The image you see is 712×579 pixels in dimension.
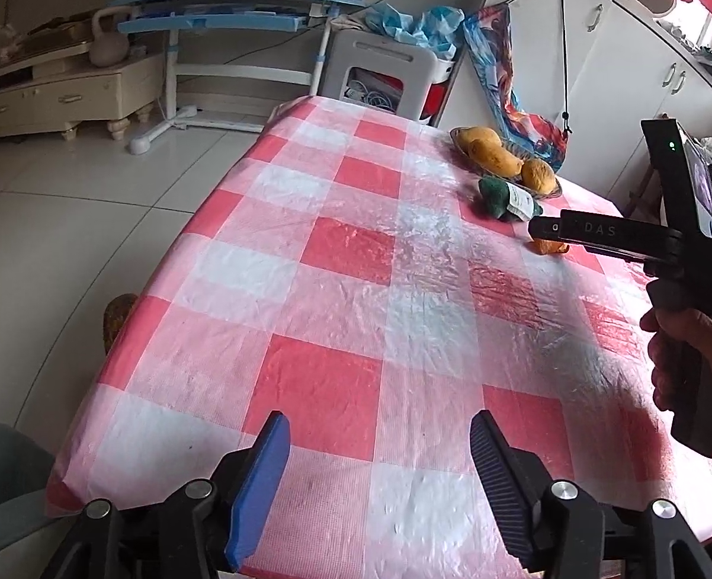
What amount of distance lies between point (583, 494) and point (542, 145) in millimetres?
1311

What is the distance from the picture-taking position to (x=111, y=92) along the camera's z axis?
0.952m

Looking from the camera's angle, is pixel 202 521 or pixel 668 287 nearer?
pixel 202 521

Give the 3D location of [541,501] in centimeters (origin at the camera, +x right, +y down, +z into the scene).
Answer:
(4.3, 4.8, 6.6)

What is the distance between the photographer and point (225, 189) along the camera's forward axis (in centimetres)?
24.5

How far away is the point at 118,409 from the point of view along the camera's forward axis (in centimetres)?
12.4

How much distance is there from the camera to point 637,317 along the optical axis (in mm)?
269

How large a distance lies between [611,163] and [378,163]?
4.333 feet

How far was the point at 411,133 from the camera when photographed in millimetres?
410

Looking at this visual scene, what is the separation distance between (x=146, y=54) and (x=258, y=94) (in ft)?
1.704

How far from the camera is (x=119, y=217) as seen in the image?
83.6cm

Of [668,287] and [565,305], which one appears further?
[565,305]

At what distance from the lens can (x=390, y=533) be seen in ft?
0.383

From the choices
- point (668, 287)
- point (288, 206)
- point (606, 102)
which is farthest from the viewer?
point (606, 102)

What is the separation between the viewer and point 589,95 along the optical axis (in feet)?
3.175

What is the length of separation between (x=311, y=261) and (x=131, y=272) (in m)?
0.699

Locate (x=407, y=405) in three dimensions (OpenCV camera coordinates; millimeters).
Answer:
(24, 53, 161)
